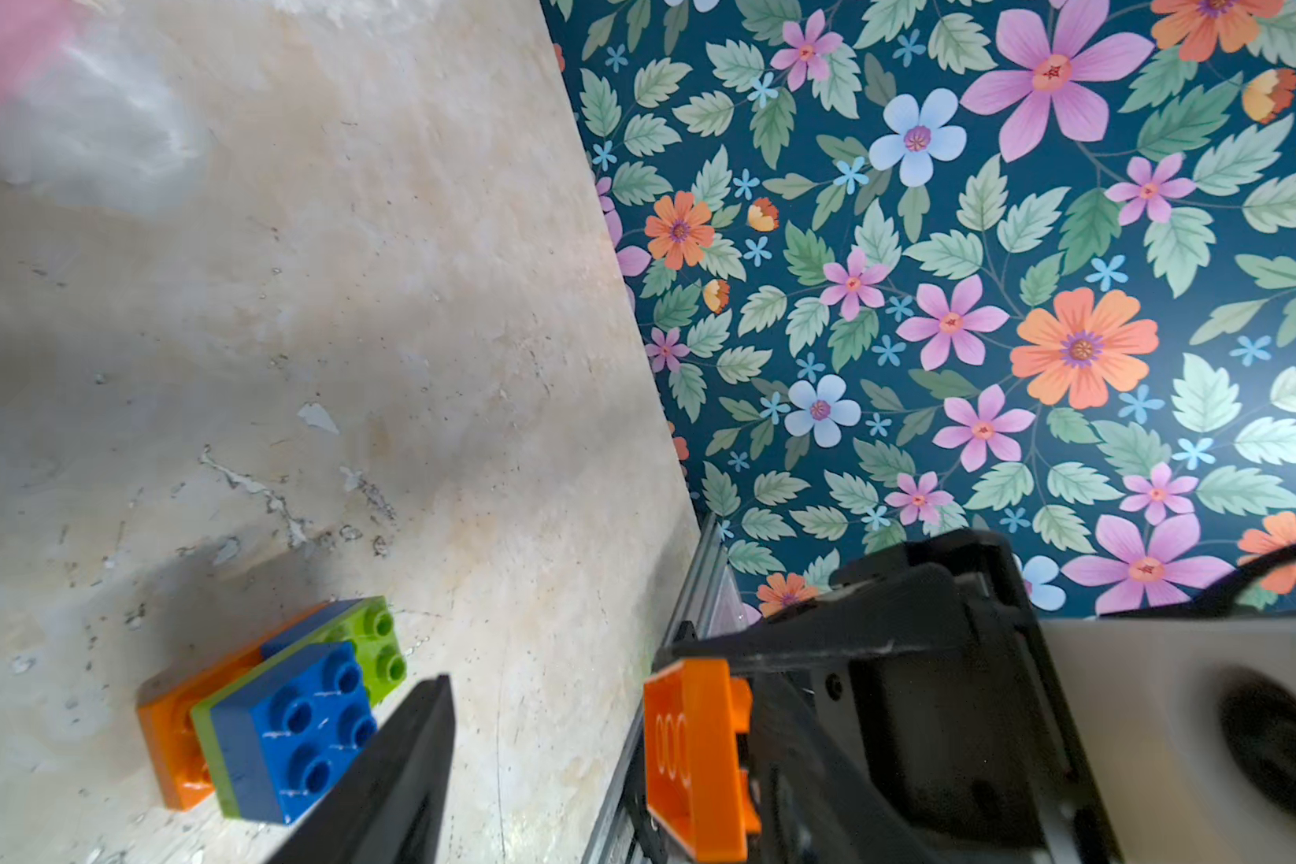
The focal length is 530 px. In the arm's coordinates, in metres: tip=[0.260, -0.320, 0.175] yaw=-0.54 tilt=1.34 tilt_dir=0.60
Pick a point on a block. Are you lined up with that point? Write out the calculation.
Block: pixel (695, 698)
Going straight down, the gripper lands at: (247, 736)
Offset right in the image: about 0.021 m
Offset up in the image: about 0.002 m
Image right, in the arm's axes = (cos(yaw), sin(yaw)) = (cos(-0.54), sin(-0.54)) = (0.858, -0.514)
Image up, in the arm's axes = (-sin(yaw), cos(yaw)) = (0.514, 0.858)
Move = offset right * image right + offset up * image up = 0.021 * (0.858, -0.514) + 0.002 * (0.514, 0.858) = (0.019, -0.009) m
Goal = tip + move = (0.260, -0.320) + (0.019, -0.009) = (0.279, -0.329) m
Distance to move = sqrt(0.019^2 + (-0.009)^2) = 0.021 m
Lined up (within 0.02 m)? 0.021 >= 0.02, so no
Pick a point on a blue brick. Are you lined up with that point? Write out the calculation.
Blue brick: pixel (297, 724)
Going straight down, the gripper lands at: (247, 736)
Offset right in the image: about 0.010 m
Offset up in the image: about 0.003 m
Image right, in the arm's axes = (cos(yaw), sin(yaw)) = (cos(-0.54), sin(-0.54)) = (0.858, -0.514)
Image up, in the arm's axes = (-sin(yaw), cos(yaw)) = (0.514, 0.858)
Move = offset right * image right + offset up * image up = 0.010 * (0.858, -0.514) + 0.003 * (0.514, 0.858) = (0.010, -0.003) m
Goal = tip + move = (0.260, -0.320) + (0.010, -0.003) = (0.270, -0.323) m
Distance to move = sqrt(0.010^2 + (-0.003)^2) = 0.010 m
Lined up (within 0.02 m)? 0.010 < 0.02, so yes
